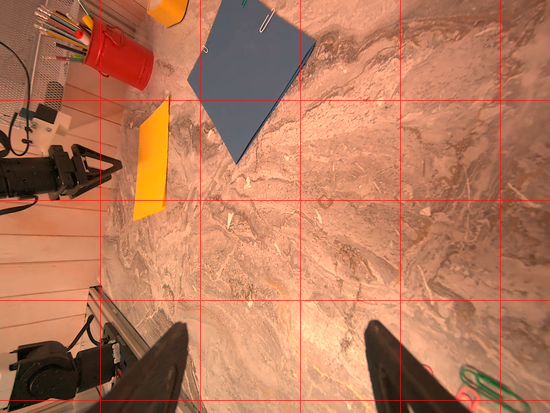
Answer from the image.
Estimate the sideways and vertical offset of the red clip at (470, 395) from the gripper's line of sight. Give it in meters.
right 0.110 / down 0.062
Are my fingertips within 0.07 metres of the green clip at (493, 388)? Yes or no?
No.
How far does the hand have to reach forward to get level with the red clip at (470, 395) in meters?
0.010
